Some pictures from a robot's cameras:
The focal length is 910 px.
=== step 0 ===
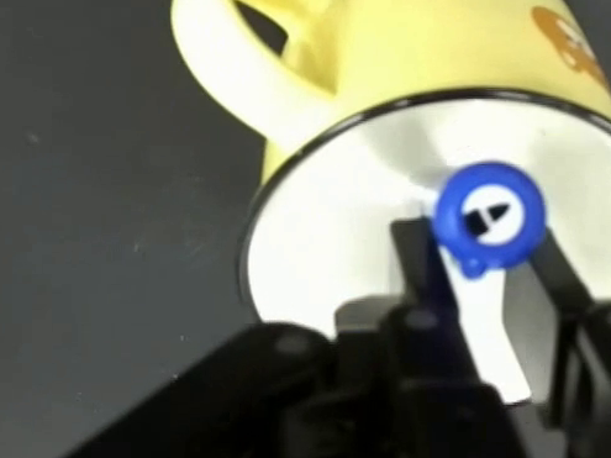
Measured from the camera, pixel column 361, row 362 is 12.6 centimeters away.
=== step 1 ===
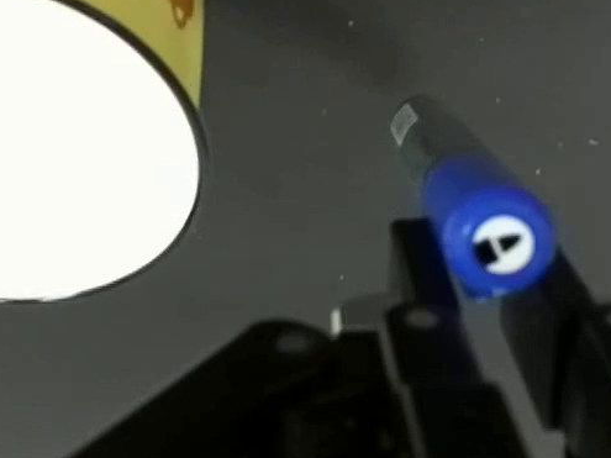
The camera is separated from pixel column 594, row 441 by 12.4 centimeters.
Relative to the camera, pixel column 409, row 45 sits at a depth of 27.9 centimeters.
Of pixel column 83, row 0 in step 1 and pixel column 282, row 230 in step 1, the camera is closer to pixel column 83, row 0 in step 1.
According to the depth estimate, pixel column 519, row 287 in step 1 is 14.8 centimeters from the camera.
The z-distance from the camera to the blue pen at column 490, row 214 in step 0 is 17.1 centimeters.
